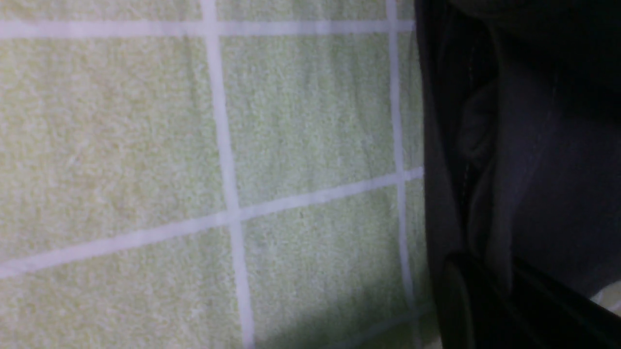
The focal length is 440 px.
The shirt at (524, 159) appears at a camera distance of 12 centimetres.
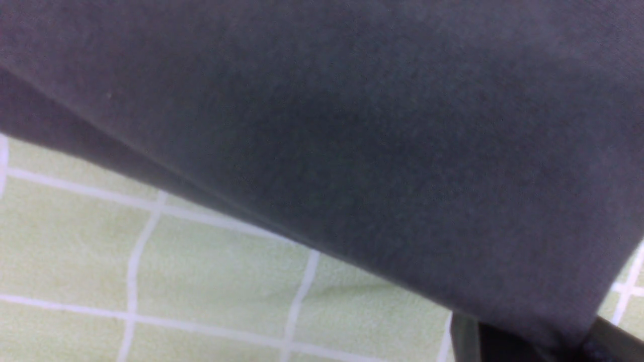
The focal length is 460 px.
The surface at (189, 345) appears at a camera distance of 14 centimetres.
